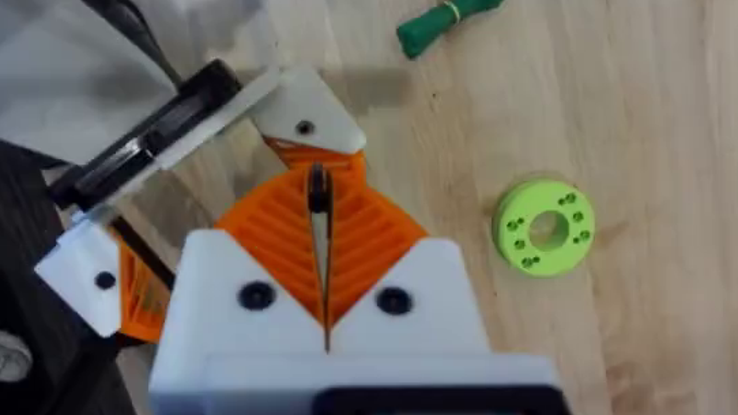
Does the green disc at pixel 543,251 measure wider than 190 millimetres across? no
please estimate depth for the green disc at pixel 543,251 The green disc at pixel 543,251 sits about 44.8 centimetres away.
